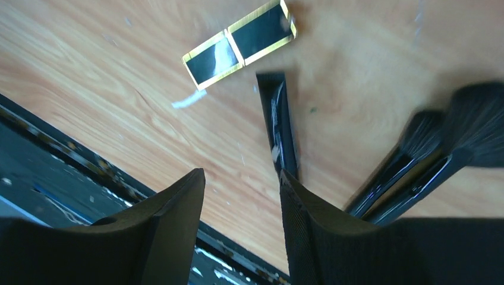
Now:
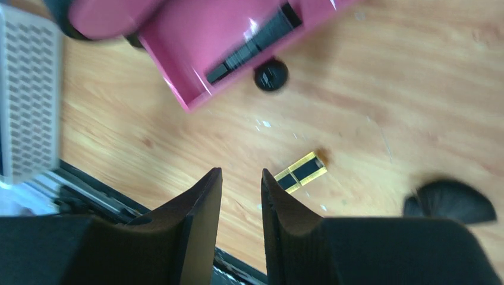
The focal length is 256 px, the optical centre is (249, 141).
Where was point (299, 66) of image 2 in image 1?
out of view
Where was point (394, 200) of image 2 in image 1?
[396, 115]
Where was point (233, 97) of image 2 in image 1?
out of view
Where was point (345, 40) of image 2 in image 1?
out of view
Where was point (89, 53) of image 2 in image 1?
out of view
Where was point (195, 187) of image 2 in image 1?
on the gripper
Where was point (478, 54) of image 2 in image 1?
out of view
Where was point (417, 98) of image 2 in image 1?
out of view
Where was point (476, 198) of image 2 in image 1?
out of view
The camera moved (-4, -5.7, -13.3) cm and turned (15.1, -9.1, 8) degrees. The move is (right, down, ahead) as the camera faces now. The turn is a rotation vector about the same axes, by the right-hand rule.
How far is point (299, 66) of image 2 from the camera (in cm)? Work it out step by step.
Same point in image 1: out of view, so can't triangulate
Depth by eye: about 29.1 cm
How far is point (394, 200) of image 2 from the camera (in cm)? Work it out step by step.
Same point in image 1: (396, 115)
Lens distortion: small
Corrected for the turn = (396, 115) rotated by (-15.1, 9.1, -8) degrees = (455, 158)
Shift in x = 455 - 394 = 61 px
Pixels from centre = 455 - 249 = 206 px
Depth = (focal length * move right - pixels from centre * move ahead) / shift = (256 * (-4) - 206 * (-13.3)) / 61 = (-1024 - (-2739.8)) / 61 = 1715.8 / 61 = 28.1 cm
